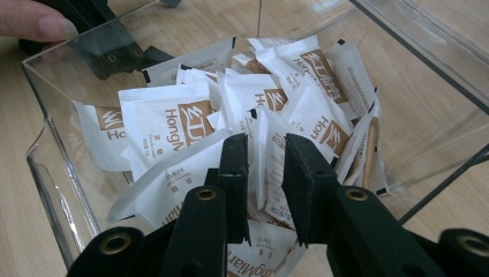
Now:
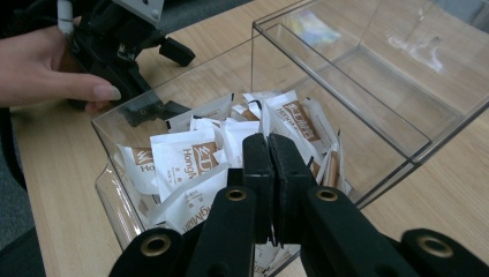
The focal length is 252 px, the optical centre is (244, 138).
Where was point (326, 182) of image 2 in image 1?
[364, 159]
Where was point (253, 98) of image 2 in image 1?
[261, 45]
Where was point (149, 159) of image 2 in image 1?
[119, 123]
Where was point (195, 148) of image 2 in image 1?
[182, 108]
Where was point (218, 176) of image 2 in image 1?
[213, 148]
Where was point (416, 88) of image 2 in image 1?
[461, 42]
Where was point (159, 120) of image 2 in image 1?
[138, 73]
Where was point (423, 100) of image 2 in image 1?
[469, 58]
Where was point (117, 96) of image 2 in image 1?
[73, 34]
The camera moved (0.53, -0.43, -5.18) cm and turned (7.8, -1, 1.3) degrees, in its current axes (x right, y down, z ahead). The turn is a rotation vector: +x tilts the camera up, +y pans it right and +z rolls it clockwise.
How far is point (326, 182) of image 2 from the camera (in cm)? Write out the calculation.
In image 1: (364, 159)
Lens distortion: small
With the camera's turn undone = (364, 159) rotated by (-7.8, 1, -1.3) degrees = (373, 192)
Shift in x = 373 - 326 = 47 px
Pixels from centre = 373 - 244 = 129 px
Depth = (focal length × move right - pixels from centre × move ahead) / shift = (252 × 0.53 - 129 × (-5.18)) / 47 = (133.56 - (-668.22)) / 47 = 801.78 / 47 = 17.1 cm
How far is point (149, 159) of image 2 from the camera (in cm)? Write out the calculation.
In image 1: (119, 123)
Lens distortion: small
With the camera's turn undone = (119, 123) rotated by (-7.8, 1, -1.3) degrees = (124, 160)
Shift in x = 124 - 149 = -25 px
Pixels from centre = 124 - 244 = -120 px
Depth = (focal length × move right - pixels from centre × move ahead) / shift = (252 × 0.53 - (-120) × (-5.18)) / (-25) = (133.56 - 621.6) / (-25) = -488.04 / (-25) = 19.5 cm
